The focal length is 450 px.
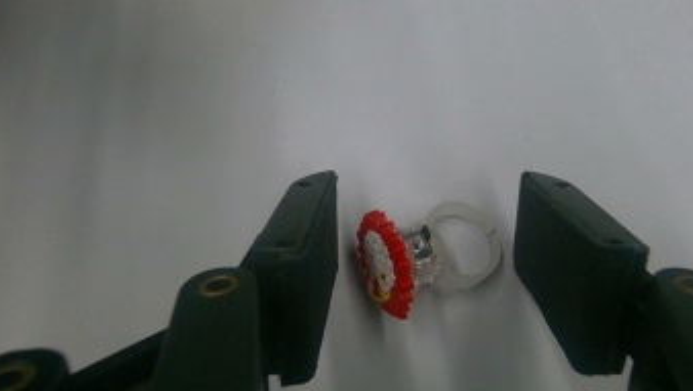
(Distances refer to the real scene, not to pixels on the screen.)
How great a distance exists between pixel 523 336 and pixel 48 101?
146mm

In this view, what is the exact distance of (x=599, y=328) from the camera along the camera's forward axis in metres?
0.065

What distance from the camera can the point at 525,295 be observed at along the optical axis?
102 mm

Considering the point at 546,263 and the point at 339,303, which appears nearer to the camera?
the point at 546,263

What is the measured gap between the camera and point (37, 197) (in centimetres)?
12.5

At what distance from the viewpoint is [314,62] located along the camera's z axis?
133 millimetres

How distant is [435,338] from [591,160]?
62 millimetres

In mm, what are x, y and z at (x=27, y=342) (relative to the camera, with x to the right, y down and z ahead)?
(-74, 34, 110)

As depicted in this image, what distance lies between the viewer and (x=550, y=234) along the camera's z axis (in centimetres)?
7.5

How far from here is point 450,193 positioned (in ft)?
0.373

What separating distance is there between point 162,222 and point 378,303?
5.9 cm

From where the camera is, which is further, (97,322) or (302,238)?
(97,322)

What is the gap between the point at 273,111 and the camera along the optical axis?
12.8 cm

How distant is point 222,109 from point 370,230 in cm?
6.5

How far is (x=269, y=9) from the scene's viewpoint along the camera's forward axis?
0.467 feet

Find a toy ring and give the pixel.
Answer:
(423,261)

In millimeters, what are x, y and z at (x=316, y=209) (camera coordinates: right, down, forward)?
(-5, 3, 83)
